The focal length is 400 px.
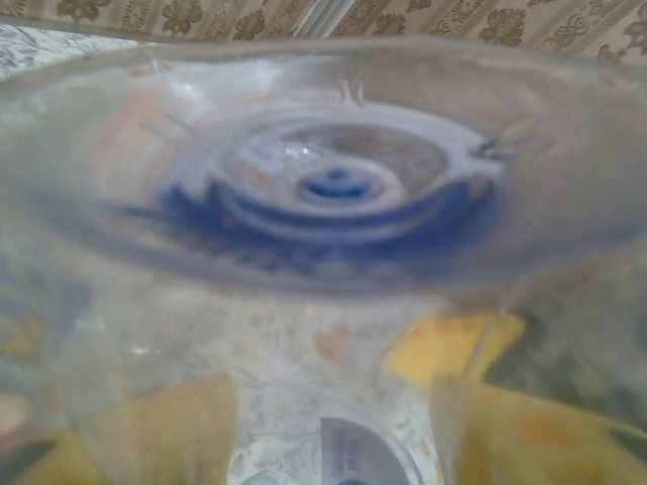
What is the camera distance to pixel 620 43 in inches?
21.17

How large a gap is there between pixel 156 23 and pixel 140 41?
2.30 inches

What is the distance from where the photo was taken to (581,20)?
0.553 meters

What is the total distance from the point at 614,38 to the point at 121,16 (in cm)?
66.3

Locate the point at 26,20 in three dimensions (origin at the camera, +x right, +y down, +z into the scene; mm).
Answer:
(-324, -240, 422)

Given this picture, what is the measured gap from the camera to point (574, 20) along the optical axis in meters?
0.558

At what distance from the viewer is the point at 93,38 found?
454 millimetres

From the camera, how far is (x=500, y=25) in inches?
23.99

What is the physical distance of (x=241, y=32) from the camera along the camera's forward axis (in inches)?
26.41

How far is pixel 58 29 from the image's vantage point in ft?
1.411

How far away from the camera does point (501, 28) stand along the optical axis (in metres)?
0.611

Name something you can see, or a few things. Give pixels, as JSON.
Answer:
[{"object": "clear bottle", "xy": [334, 187]}]

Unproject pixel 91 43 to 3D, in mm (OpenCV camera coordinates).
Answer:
(-271, -229, 448)
